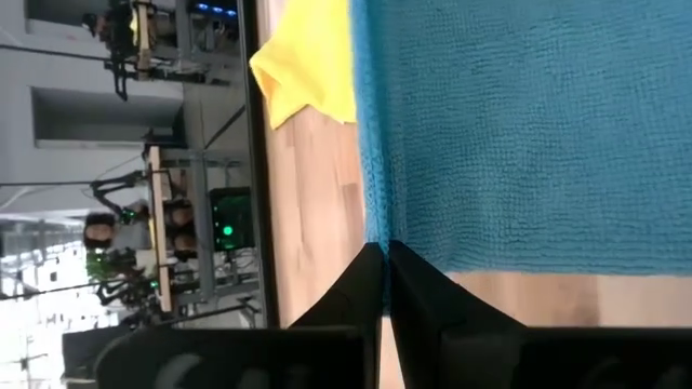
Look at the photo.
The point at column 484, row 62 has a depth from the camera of 14 centimetres.
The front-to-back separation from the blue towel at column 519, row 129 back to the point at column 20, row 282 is 252 centimetres.
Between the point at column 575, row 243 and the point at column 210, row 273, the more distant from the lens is the point at column 210, row 273.
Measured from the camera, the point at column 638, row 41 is 12 centimetres away.
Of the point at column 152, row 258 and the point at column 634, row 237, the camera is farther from the point at column 152, row 258.
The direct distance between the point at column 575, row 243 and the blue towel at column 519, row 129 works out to 5 centimetres.
